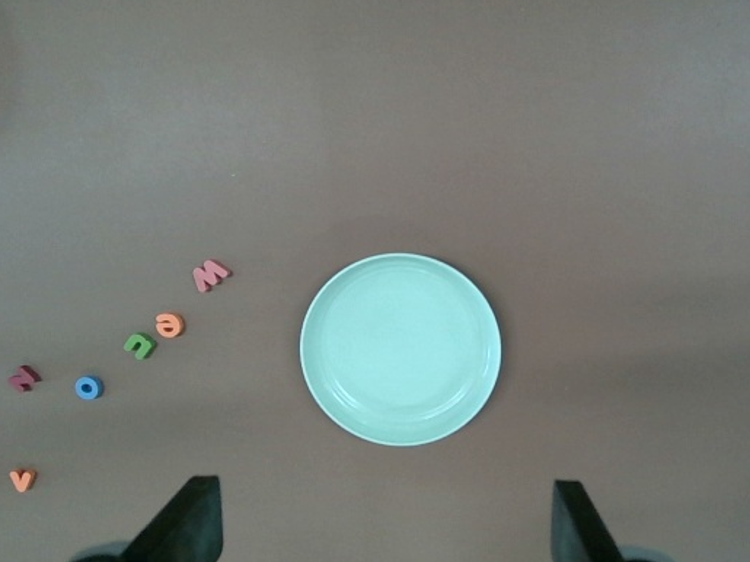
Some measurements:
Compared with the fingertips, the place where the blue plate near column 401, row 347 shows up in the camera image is higher.
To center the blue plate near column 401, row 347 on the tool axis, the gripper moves 1.3 centimeters to the left and 4.9 centimeters down.
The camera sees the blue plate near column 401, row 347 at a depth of 57.6 centimeters.
